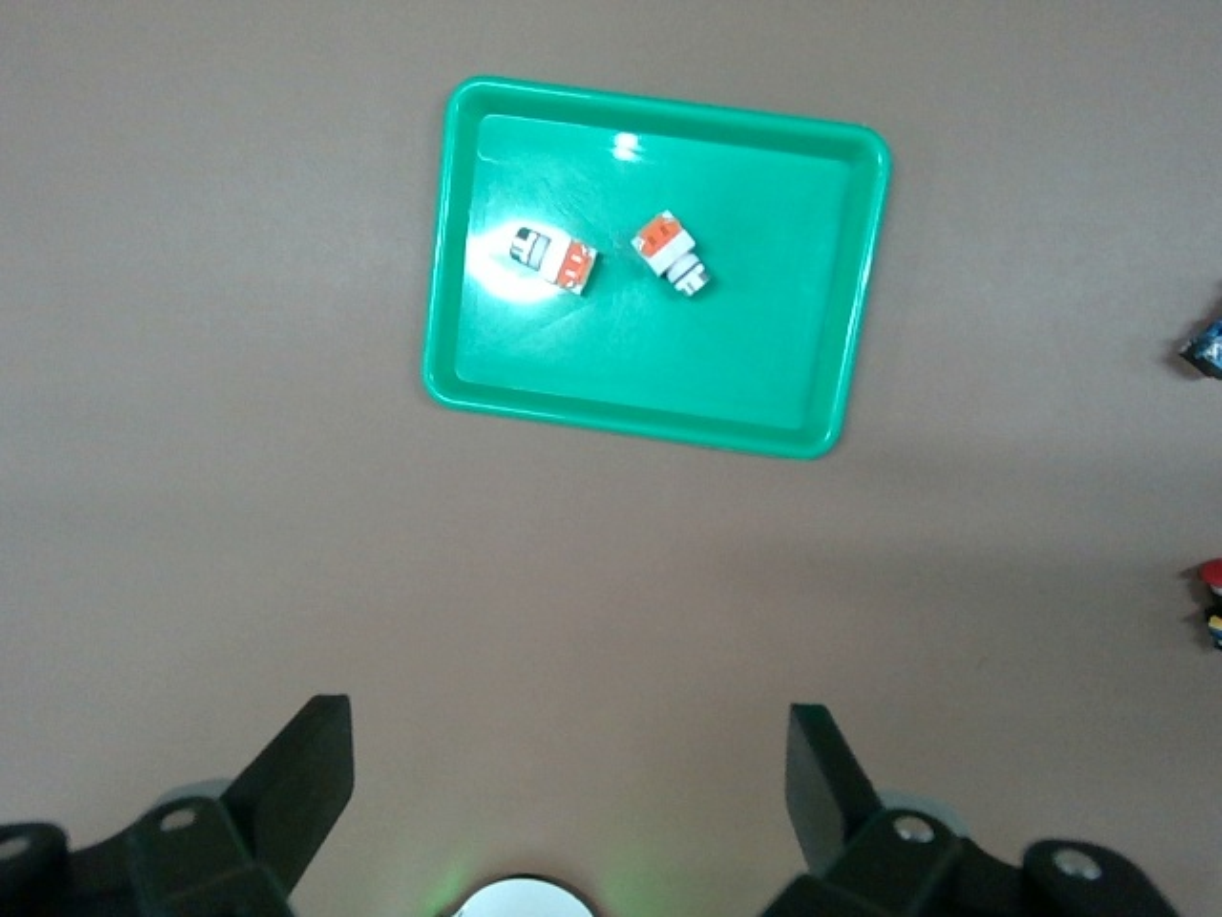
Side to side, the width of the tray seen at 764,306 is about 337 mm.
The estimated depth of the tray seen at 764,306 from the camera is 594 mm.
